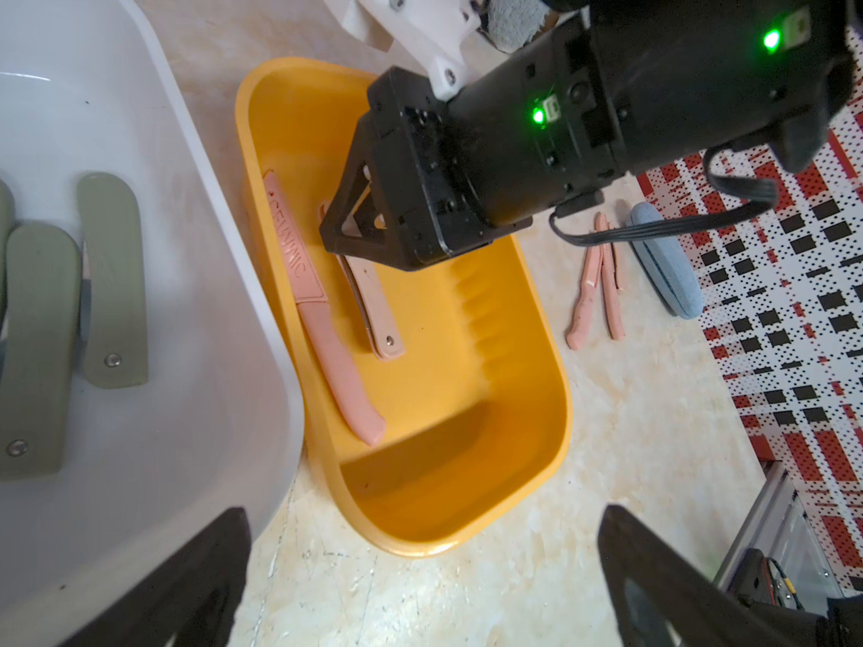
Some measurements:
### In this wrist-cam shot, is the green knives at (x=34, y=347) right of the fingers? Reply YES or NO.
NO

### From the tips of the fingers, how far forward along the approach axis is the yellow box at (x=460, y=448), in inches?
About 4.9 inches along the axis.

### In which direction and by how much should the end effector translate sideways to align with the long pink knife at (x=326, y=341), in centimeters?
5.6 centimeters to the left, roughly.

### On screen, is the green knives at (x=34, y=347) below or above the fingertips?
In the picture, the green knives at (x=34, y=347) is above the fingertips.

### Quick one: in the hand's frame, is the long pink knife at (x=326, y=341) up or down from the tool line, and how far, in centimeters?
It's 2.1 centimeters down.

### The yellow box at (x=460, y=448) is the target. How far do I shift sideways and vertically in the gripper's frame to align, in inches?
Move the gripper 1.1 inches to the right and 3.9 inches down.

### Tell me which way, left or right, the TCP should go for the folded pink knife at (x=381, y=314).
Left for the folded pink knife at (x=381, y=314).

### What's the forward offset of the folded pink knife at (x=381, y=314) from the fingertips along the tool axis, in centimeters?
14.4 centimeters forward.

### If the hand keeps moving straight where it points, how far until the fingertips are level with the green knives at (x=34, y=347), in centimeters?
Around 6.5 centimeters to go.

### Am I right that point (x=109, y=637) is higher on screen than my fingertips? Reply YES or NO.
NO.

